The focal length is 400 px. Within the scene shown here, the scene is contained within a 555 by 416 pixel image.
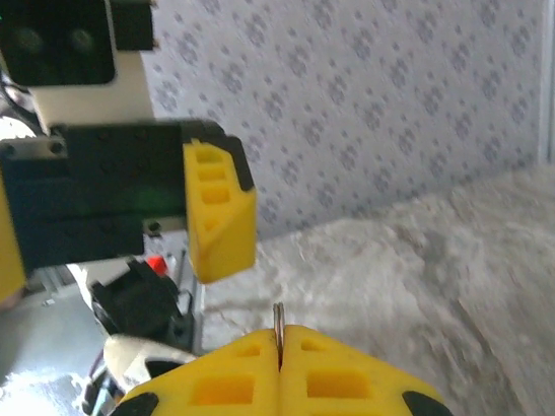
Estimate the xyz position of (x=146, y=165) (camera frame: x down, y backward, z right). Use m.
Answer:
(-0.020, -0.187, -0.062)

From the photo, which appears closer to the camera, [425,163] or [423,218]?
[423,218]

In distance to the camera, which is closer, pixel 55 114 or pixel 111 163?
pixel 111 163

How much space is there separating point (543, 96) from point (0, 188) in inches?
35.14

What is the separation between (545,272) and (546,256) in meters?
0.04

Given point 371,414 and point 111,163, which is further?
point 111,163

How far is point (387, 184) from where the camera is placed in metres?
0.79

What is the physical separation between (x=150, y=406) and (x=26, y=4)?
14.5 cm

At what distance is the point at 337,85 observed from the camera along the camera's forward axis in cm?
70.2

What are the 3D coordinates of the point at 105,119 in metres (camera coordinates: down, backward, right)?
(-0.049, -0.218, -0.096)

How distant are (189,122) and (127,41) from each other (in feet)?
0.14

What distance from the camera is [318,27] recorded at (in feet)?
2.16

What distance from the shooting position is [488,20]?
69.2cm

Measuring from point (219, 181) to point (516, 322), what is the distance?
430 millimetres

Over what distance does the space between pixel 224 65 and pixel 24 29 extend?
1.803 ft

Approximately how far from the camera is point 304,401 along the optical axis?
6.3 cm

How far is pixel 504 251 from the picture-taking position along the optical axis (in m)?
0.55

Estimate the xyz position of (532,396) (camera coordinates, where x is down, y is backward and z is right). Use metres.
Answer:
(0.173, -0.366, 0.234)

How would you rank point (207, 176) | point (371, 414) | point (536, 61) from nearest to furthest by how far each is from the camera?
1. point (371, 414)
2. point (207, 176)
3. point (536, 61)

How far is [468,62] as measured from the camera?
0.72m

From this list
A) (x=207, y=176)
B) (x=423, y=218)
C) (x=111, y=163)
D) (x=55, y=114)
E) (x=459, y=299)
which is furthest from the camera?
(x=423, y=218)

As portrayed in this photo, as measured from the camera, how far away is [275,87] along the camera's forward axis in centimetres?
68.9

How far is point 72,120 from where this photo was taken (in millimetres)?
217
